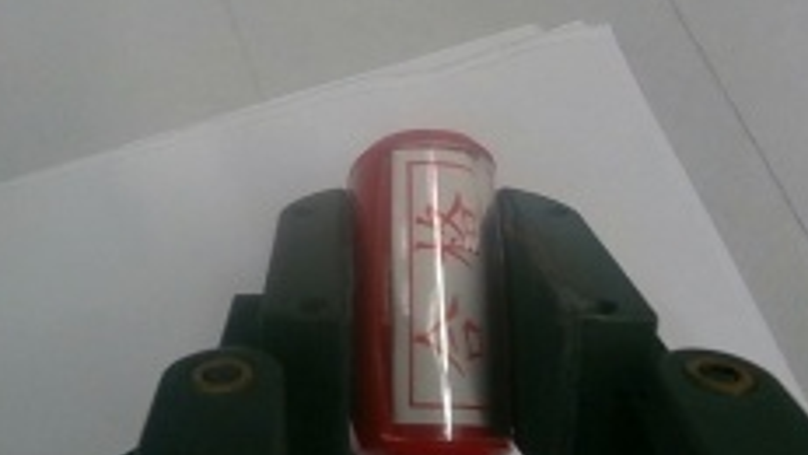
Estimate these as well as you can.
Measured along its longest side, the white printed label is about 35 mm.
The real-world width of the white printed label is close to 11 mm.
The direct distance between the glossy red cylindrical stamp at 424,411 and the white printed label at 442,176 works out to 30 mm.
